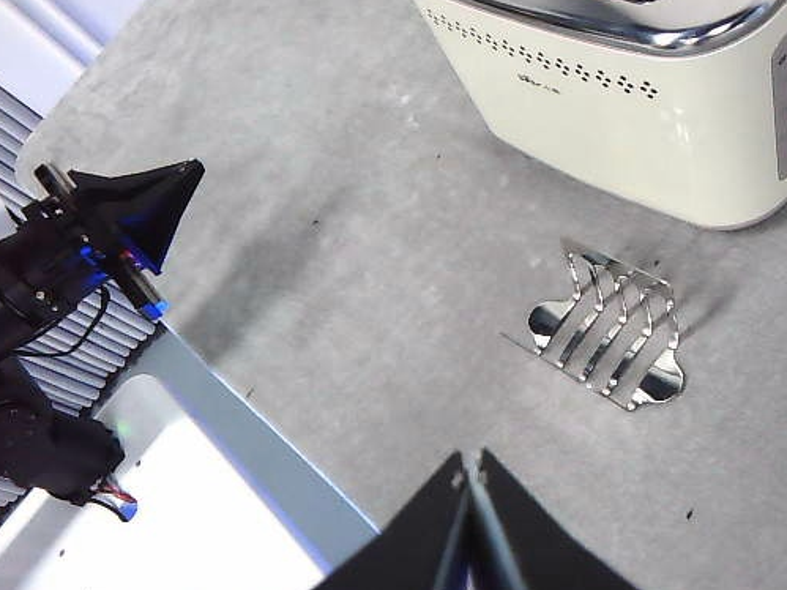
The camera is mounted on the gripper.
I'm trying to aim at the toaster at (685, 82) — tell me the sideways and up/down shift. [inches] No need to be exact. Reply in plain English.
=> Move 4 inches right and 2 inches up to align with the toaster at (685, 82).
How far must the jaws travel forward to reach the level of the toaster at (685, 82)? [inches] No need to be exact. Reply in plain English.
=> Looks like 10 inches.
